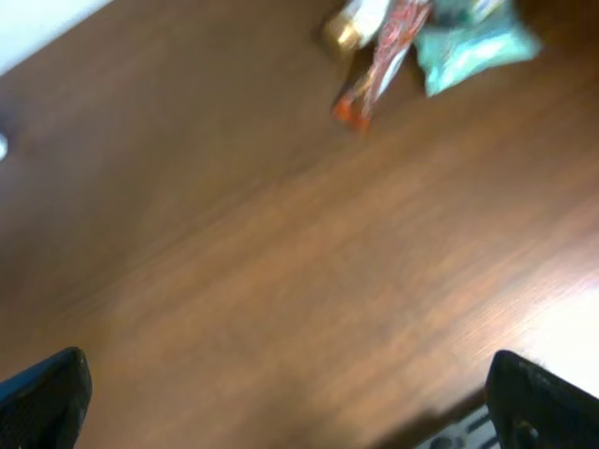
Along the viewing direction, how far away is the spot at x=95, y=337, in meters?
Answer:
Depth: 0.495 m.
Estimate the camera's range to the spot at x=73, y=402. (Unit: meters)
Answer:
It's about 0.087 m away.
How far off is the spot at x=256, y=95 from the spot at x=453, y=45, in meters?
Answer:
About 0.253 m.
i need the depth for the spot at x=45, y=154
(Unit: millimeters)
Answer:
Somewhere near 573 mm.
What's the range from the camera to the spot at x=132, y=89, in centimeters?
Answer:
Roughly 58.0 cm.
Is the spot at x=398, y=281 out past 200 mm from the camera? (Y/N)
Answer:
Y
